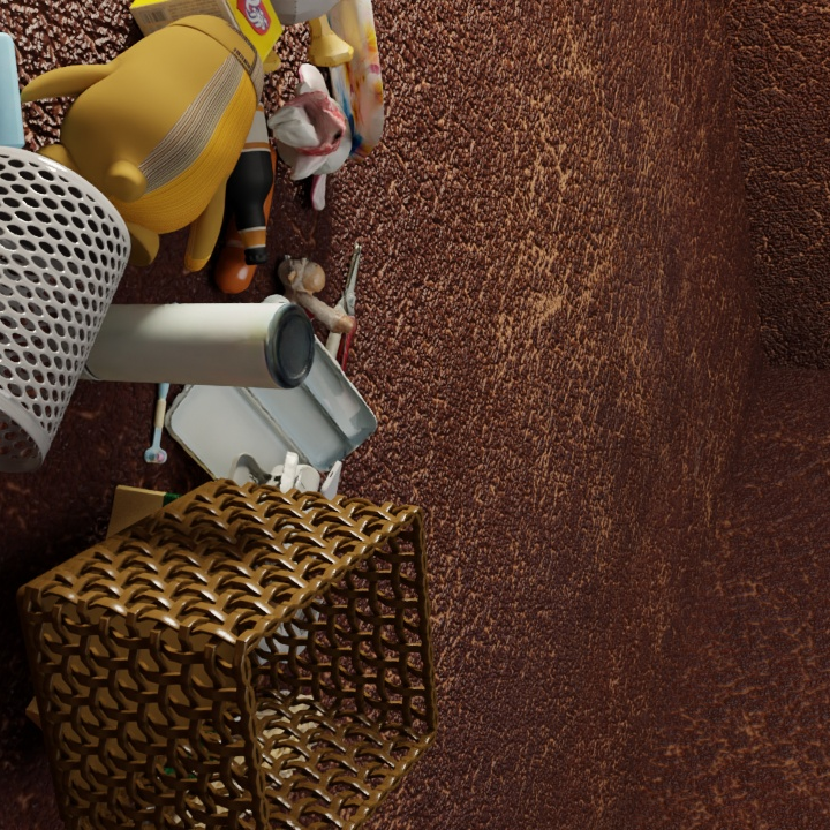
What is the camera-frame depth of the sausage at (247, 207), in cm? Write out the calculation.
Edge pixels: (257, 137), (233, 294)
True size parallel to the image plane ~ 16.2 cm
Apparent size = sqrt((257 - 233)**2 + (294 - 137)**2) = 159 px
Focal length ~ 1060 px
Depth = focal length * true size / apparent size = 1060 * 16.2 / 159 = 108.0 cm
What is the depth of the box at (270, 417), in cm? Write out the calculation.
Edge pixels: (166, 420), (376, 420)
True size parallel to the image plane ~ 21.9 cm
Apparent size = 376 - 166 = 210 px
Depth = focal length * true size / apparent size = 1060 * 21.9 / 210 = 110.5 cm
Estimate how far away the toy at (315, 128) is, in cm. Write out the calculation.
Edge pixels: (302, 64), (321, 210)
True size parallel to the image plane ~ 15.4 cm
Apparent size = sqrt((321 - 302)**2 + (210 - 64)**2) = 147 px
Depth = focal length * true size / apparent size = 1060 * 15.4 / 147 = 111.0 cm
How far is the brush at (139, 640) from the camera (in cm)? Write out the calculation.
Edge pixels: (204, 485), (202, 779)
True size parallel to the image plane ~ 27.7 cm
Apparent size = sqrt((204 - 202)**2 + (779 - 485)**2) = 294 px
Depth = focal length * true size / apparent size = 1060 * 27.7 / 294 = 99.9 cm
